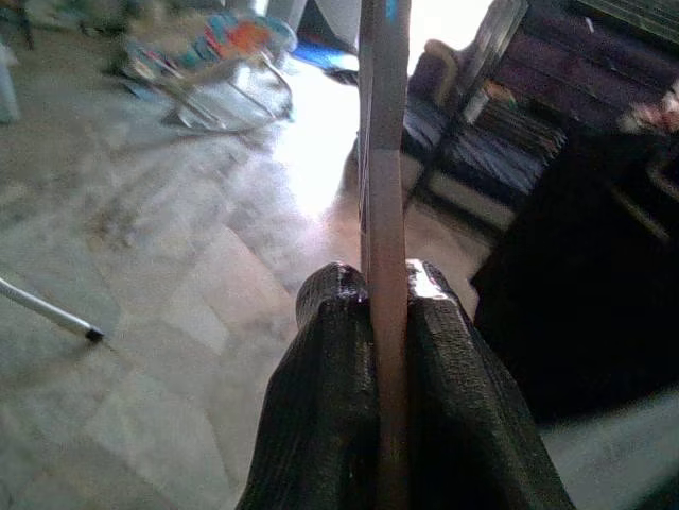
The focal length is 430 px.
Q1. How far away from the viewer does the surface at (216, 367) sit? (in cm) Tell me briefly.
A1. Roughly 91.6 cm.

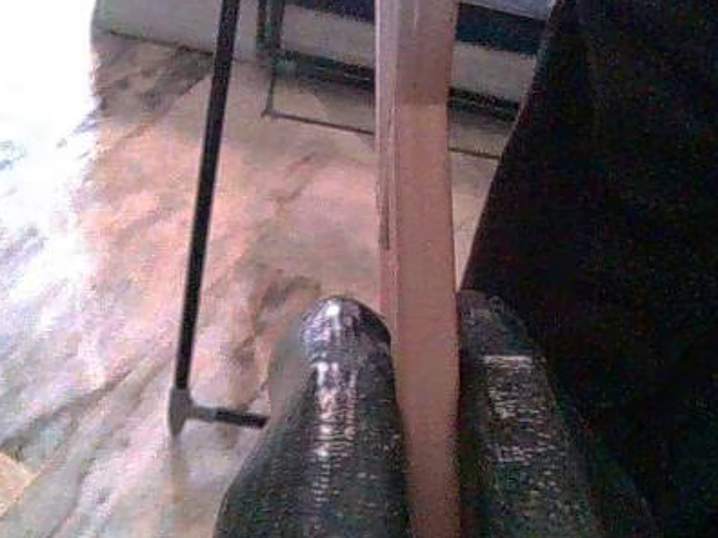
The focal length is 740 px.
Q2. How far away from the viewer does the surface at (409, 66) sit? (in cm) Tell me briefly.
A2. Roughly 7.3 cm.

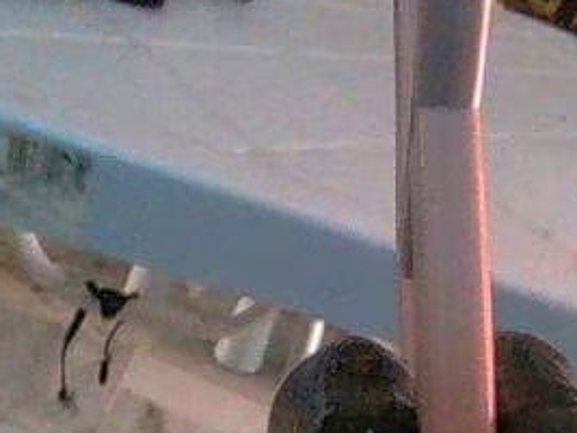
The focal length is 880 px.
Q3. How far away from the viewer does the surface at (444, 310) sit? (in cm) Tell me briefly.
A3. Roughly 7.7 cm.

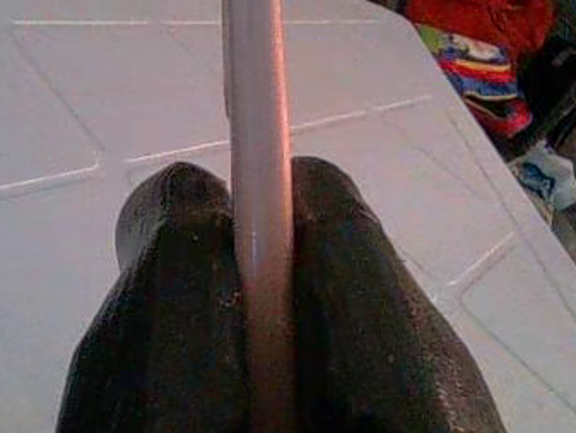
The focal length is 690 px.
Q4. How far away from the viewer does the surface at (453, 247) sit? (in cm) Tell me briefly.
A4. Roughly 32.6 cm.

